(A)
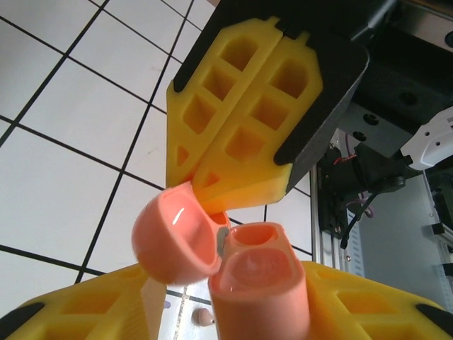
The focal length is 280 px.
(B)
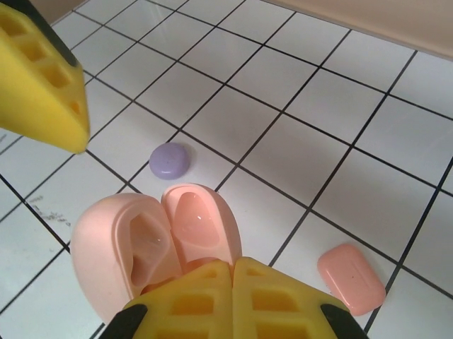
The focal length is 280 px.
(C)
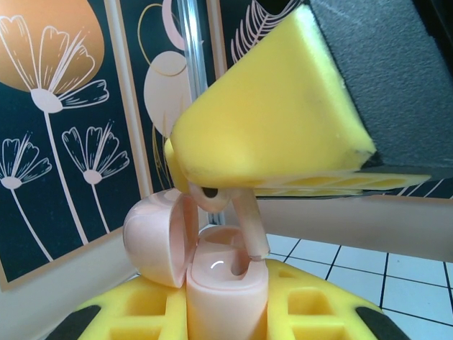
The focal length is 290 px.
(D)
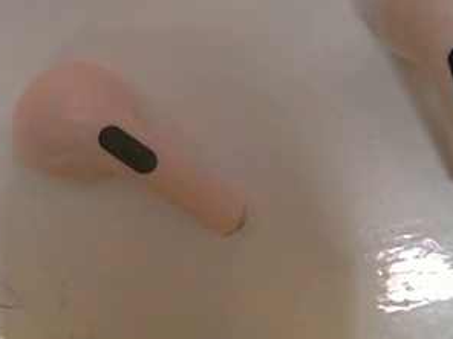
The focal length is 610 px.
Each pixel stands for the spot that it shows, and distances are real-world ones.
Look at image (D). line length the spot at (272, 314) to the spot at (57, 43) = 5.0 cm
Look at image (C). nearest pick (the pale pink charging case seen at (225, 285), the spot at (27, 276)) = the pale pink charging case seen at (225, 285)
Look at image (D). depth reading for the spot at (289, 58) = 8.2 cm
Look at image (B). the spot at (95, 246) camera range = 7.5 cm
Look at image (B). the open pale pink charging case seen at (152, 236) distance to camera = 8.4 cm
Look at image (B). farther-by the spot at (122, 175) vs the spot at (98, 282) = 28.1 cm
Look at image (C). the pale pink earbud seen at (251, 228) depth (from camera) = 7.5 cm
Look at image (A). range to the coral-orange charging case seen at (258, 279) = 6.3 cm
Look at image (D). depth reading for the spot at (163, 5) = 8.0 cm
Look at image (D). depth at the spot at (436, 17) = 7.2 cm
